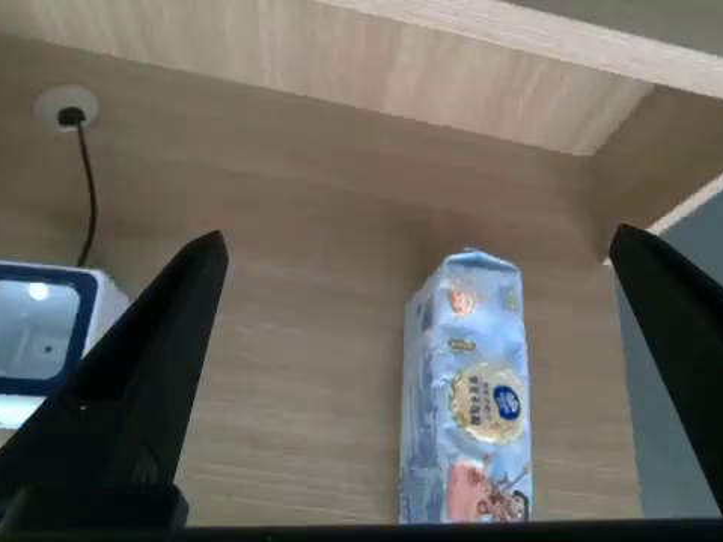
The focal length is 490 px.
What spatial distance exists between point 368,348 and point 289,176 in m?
0.190

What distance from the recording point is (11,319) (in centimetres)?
35.6

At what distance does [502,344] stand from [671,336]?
265 mm

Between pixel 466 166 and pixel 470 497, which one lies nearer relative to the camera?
pixel 470 497

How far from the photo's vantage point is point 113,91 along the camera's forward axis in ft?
1.626

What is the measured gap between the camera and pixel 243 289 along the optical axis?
44.2cm

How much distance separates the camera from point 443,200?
520 mm

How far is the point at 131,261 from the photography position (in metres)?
0.434

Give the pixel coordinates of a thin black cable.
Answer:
(88,166)

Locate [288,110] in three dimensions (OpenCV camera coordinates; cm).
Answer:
(-7.7, -17.1, 52.5)

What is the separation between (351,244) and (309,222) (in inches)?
1.84

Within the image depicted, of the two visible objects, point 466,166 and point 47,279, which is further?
point 466,166

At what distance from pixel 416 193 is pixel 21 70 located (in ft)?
1.345

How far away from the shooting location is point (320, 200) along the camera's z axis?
49.3cm

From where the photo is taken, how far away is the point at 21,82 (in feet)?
1.586

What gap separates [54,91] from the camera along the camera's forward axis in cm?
48.6

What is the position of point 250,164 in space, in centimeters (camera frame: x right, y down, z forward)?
(-11.0, -10.6, 49.4)

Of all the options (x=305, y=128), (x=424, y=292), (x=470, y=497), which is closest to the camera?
(x=470, y=497)
